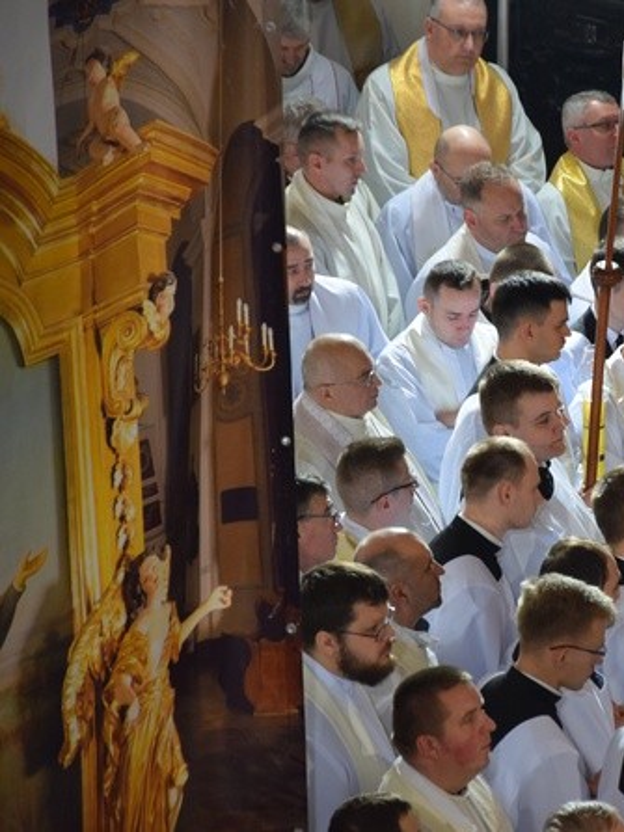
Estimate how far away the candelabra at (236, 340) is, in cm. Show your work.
Endpoints: (222, 305), (222, 389)
Physical size: about 12.4 cm
Size in the image = 389 - 305 = 84 px
Focal length: about 3300 px
Distance from the camera = focal length * physical size / size in the image = 3300 * 12.4 / 84 = 487.1 cm
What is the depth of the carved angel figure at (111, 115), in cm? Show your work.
Endpoints: (103, 50), (103, 165)
Physical size: about 15.6 cm
Size in the image = 165 - 50 = 115 px
Distance from the camera = focal length * physical size / size in the image = 3300 * 15.6 / 115 = 447.7 cm
